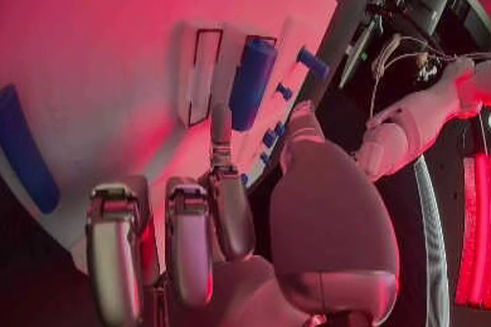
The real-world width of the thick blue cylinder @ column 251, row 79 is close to 0.02 m.
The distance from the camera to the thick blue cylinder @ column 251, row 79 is 0.11 m.
